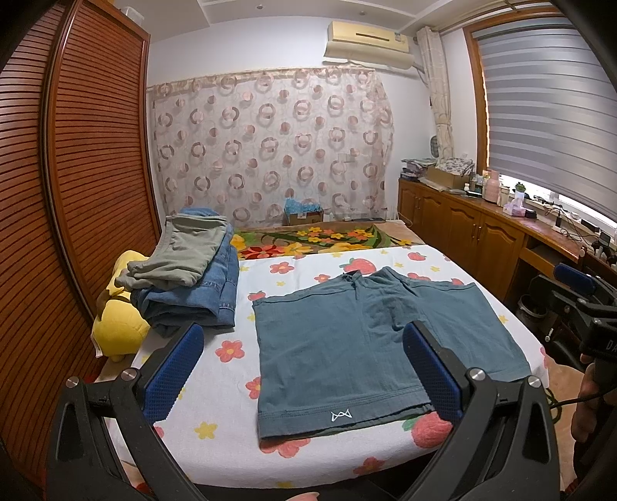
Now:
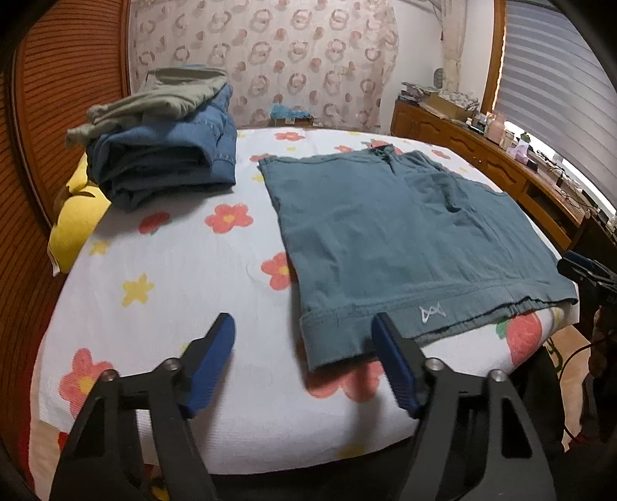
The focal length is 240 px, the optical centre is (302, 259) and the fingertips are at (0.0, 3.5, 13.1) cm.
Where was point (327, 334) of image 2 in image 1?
[267, 423]
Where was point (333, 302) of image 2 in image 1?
[276, 408]
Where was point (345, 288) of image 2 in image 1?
[288, 400]
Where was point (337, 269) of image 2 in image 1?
[284, 390]
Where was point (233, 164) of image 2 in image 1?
[233, 310]
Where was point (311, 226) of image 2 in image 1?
[276, 360]
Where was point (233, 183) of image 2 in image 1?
[233, 325]
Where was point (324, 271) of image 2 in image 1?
[275, 391]
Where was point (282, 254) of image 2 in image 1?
[258, 378]
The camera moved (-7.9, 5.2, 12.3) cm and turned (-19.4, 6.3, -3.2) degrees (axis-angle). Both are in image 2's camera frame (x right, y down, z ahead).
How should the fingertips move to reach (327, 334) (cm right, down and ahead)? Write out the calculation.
In image 1: (267, 423)
Lens distortion: too large to triangulate
Estimated depth ≈ 11.9 cm
Right of the camera = (x − centre x) × depth ÷ focal length = (327 − 302) × 11.9 ÷ 240 = 1.2 cm
Down from the camera = (y − centre y) × depth ÷ focal length = (334 − 259) × 11.9 ÷ 240 = 3.7 cm
From the fingertips = (right, down, depth) − fingertips = (1.2, 3.7, 11.9) − (0.0, 3.5, 13.1) = (1.2, 0.2, -1.2) cm
Between the fingers? yes
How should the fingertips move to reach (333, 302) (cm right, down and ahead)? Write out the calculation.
In image 1: (276, 408)
Lens distortion: too large to triangulate
Estimated depth ≈ 13.6 cm
Right of the camera = (x − centre x) × depth ÷ focal length = (333 − 302) × 13.6 ÷ 240 = 1.8 cm
Down from the camera = (y − centre y) × depth ÷ focal length = (302 − 259) × 13.6 ÷ 240 = 2.4 cm
From the fingertips = (right, down, depth) − fingertips = (1.8, 2.4, 13.6) − (0.0, 3.5, 13.1) = (1.8, -1.1, 0.5) cm
Between the fingers? maybe
